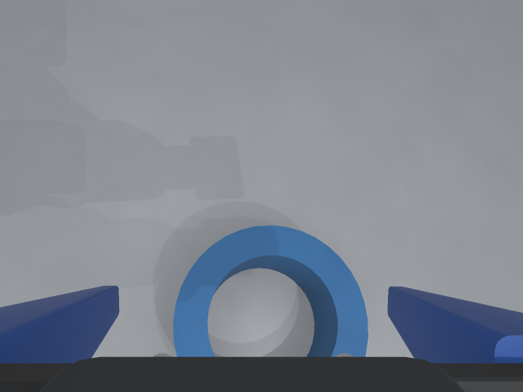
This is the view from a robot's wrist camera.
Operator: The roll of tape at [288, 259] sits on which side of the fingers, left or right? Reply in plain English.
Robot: Right!
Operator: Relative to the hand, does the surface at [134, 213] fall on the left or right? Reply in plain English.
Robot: Left!
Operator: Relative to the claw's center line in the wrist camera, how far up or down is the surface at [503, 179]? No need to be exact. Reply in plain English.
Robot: A correction of 3 cm up.
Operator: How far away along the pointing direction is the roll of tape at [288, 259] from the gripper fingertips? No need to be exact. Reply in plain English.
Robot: Roughly 10 cm.
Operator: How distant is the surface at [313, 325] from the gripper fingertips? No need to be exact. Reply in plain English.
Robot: 15 cm from the fingertips.
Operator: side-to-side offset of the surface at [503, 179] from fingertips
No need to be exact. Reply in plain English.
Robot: Looks like 22 cm to the right.
